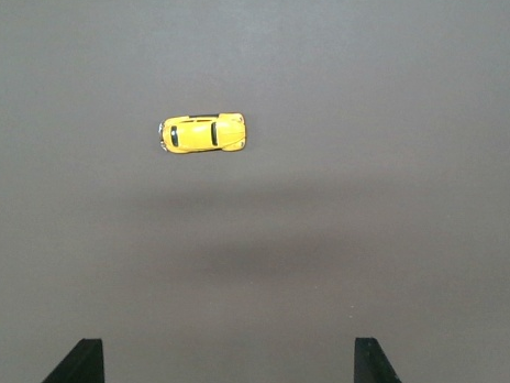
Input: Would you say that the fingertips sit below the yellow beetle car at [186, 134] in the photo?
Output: yes
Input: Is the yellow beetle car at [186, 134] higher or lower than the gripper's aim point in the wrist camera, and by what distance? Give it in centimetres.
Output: 9.1 up
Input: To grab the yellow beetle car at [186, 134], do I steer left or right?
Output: left
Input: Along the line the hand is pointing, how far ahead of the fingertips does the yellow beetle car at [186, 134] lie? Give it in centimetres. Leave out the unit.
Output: 37.6
